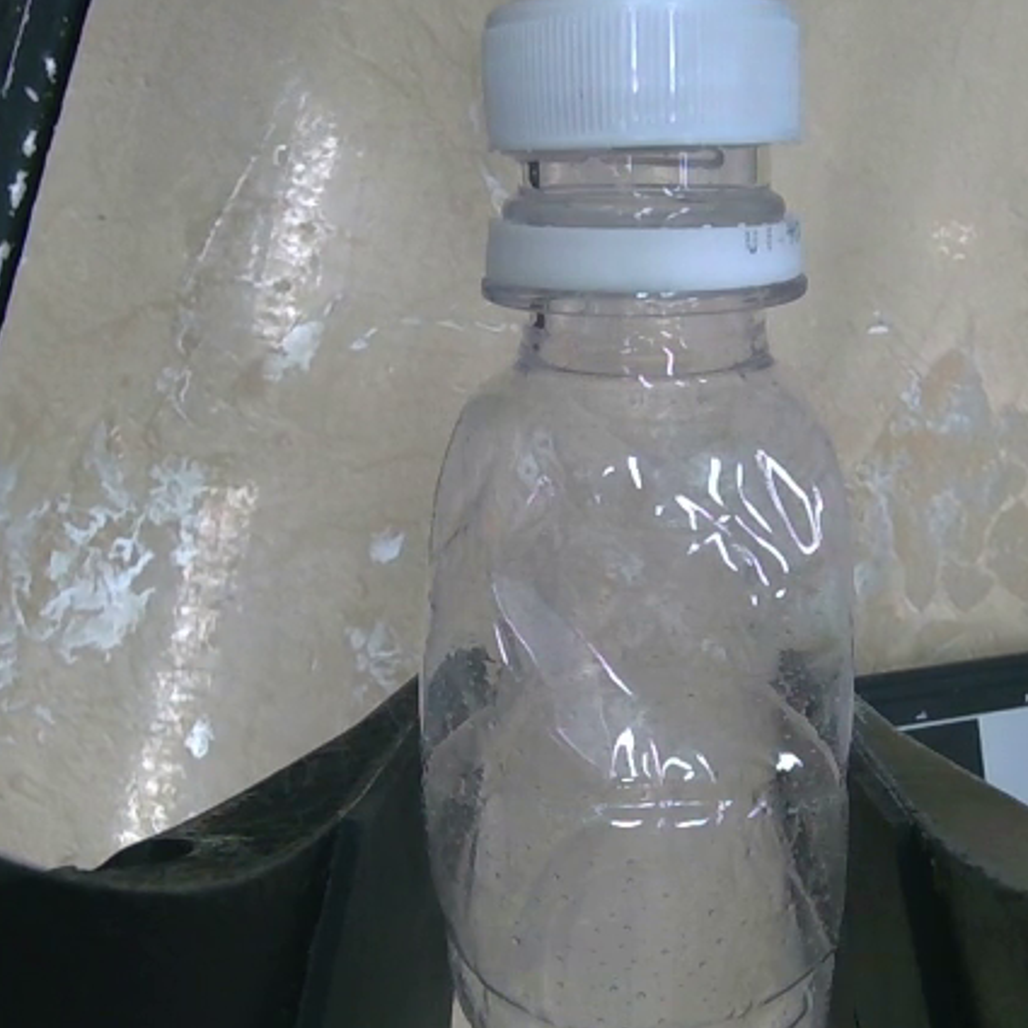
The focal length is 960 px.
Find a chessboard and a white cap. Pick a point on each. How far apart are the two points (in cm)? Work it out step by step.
Chessboard: pixel (1021, 722), depth ≈ 27.6 cm
White cap: pixel (586, 68), depth ≈ 7.8 cm
Offset across the image ≈ 14.5 cm
Depth offset = 27.6 − 7.8 = 19.8 cm
Straight-line distance = √(offset across the image² + depth offset²) = √(14.5² + 19.8²) = 24.5 cm
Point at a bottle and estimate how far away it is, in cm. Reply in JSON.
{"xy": [639, 656], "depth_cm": 8.7}
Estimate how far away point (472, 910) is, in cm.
9.5
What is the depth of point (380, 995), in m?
0.085
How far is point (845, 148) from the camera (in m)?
0.296
